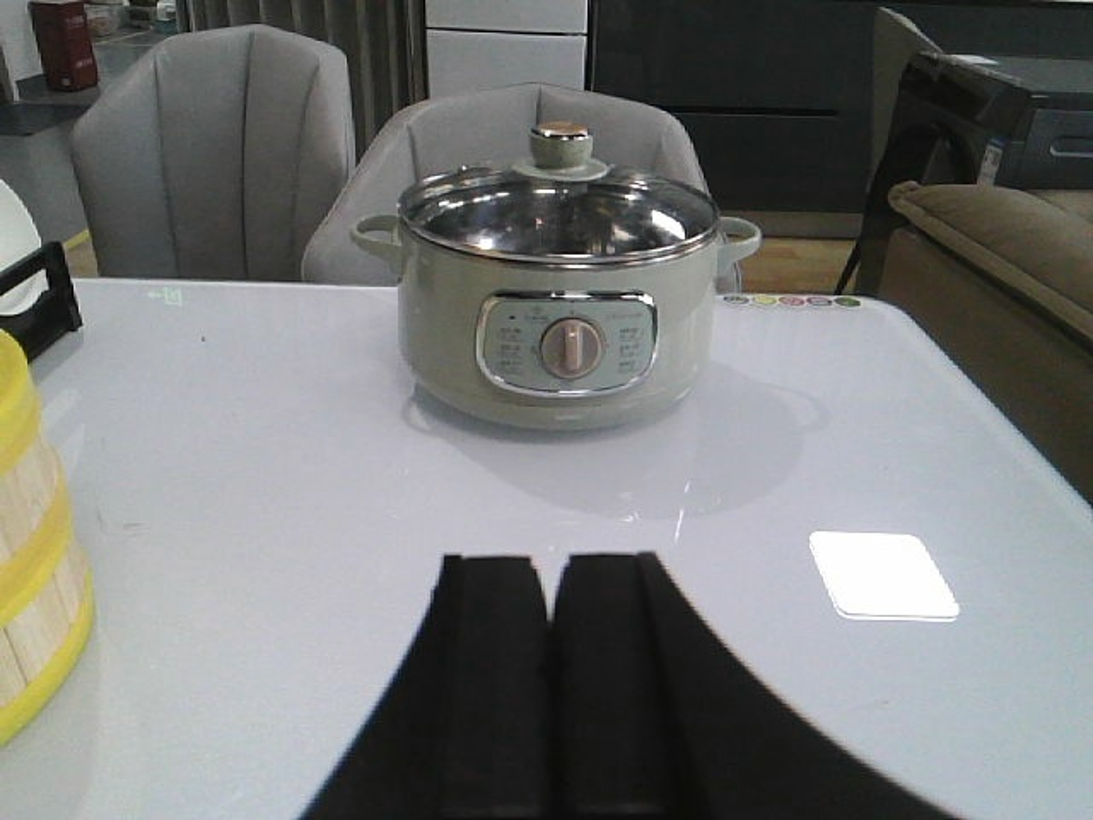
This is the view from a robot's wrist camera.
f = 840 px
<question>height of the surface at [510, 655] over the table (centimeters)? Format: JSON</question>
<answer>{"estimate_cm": 24.9}</answer>
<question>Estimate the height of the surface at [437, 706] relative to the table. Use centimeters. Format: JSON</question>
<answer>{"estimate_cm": 25.1}</answer>
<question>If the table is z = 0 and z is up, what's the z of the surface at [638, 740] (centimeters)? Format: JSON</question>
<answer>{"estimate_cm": 25.0}</answer>
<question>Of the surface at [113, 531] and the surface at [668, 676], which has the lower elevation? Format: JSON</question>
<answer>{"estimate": "surface at [113, 531]"}</answer>
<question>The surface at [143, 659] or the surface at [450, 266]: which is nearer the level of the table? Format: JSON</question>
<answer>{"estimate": "surface at [143, 659]"}</answer>
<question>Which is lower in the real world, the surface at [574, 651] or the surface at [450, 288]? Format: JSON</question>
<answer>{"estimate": "surface at [450, 288]"}</answer>
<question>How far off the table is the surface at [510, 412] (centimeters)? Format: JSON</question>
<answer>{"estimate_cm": 3.1}</answer>
